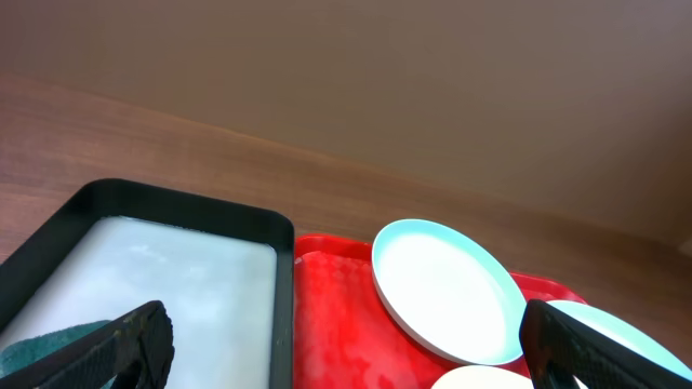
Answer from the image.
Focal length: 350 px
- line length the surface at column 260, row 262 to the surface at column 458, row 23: 45.3 cm
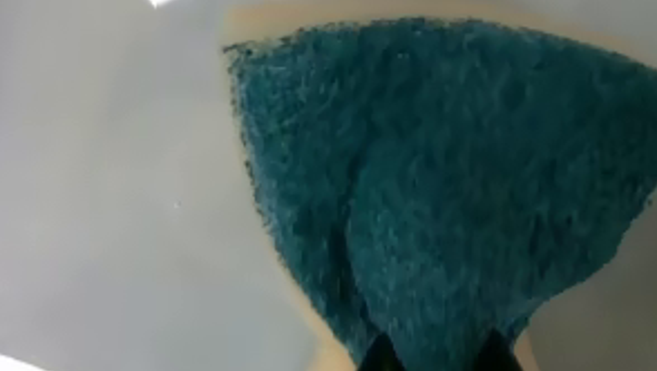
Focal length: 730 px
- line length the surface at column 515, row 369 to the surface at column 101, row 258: 7.8 cm
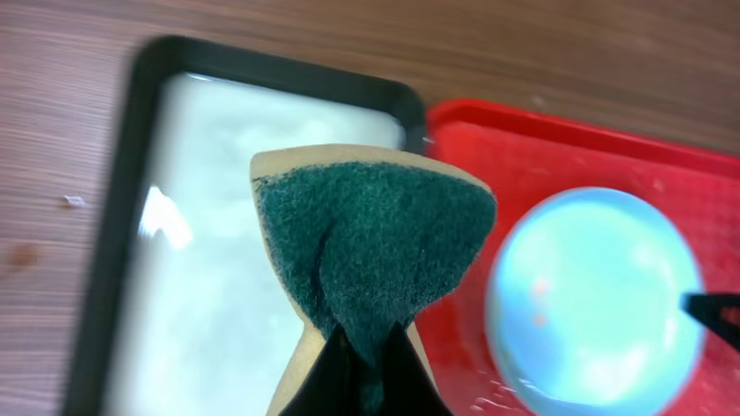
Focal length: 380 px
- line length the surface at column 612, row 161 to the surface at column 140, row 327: 38.3 cm
